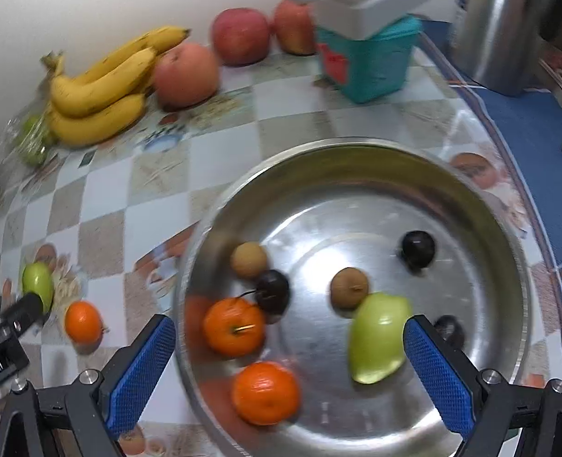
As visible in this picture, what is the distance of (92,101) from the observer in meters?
0.244

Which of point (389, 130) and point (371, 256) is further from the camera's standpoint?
point (389, 130)

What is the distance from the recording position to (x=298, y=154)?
191mm

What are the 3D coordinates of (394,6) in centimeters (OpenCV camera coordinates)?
(8.4, -16.8, 15.0)

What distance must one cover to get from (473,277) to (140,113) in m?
0.361

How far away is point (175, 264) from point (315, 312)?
0.112 metres

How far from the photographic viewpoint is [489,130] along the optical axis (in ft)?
0.709

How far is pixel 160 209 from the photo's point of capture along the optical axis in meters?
0.229

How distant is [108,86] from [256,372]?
313 mm

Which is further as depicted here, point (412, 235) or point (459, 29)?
point (459, 29)

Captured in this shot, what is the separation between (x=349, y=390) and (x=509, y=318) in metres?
0.120

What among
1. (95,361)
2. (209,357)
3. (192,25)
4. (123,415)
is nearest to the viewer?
(123,415)

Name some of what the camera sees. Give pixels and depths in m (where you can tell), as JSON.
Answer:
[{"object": "steel kettle", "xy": [509, 5]}, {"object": "steel bowl", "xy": [514, 244], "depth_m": 0.142}, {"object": "teal box", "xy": [365, 58], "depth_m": 0.194}]

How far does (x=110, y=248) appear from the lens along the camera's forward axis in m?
0.223

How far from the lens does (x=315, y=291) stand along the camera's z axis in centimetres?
18.6

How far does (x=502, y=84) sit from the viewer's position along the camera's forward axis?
0.228 m

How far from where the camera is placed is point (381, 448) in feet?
0.431

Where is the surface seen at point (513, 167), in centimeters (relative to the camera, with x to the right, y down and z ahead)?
(22.3, -6.2, 19.7)
